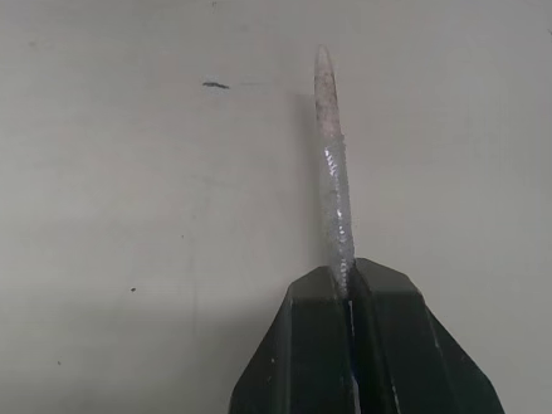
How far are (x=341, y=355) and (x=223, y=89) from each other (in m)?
0.077

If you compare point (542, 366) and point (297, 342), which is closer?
point (297, 342)

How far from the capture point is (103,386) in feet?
0.306

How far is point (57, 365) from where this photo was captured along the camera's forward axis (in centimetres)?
9.5

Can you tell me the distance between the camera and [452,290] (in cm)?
10.3

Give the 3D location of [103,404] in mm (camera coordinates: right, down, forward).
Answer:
(-32, 37, 92)

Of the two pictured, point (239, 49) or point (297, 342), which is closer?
point (297, 342)

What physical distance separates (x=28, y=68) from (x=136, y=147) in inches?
1.39

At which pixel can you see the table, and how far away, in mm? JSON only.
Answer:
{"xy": [86, 210], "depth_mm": 108}

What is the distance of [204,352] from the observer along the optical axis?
0.315 feet

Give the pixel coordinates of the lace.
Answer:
(332, 179)

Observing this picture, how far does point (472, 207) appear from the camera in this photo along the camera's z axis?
11.2 centimetres

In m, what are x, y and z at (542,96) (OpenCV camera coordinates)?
(0.069, -0.029, 0.127)

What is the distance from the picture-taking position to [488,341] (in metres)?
0.100

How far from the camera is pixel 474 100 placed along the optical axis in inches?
4.91

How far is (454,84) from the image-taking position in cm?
12.6

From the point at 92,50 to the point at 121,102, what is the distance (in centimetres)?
1.7
